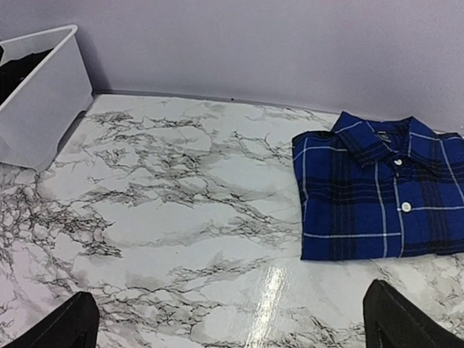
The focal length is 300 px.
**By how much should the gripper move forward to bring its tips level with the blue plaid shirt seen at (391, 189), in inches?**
Approx. 9.2 in.

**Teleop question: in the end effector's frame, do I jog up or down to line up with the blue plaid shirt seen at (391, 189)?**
Down.

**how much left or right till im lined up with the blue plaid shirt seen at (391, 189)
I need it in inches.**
Right 8.7 in.

